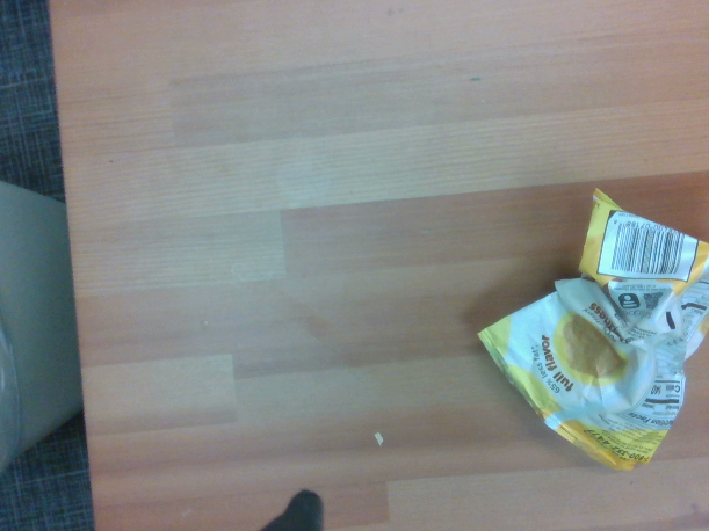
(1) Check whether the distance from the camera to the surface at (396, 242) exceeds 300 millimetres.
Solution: yes
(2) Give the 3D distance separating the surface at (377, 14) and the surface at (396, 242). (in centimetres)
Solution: The actual distance between the surface at (377, 14) and the surface at (396, 242) is close to 13.7 centimetres.
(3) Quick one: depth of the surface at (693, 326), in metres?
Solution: The camera sees the surface at (693, 326) at a depth of 0.390 metres.
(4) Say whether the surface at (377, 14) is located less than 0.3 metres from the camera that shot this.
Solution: no
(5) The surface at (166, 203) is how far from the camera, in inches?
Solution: In camera coordinates, the surface at (166, 203) has a depth of 16.6 inches.
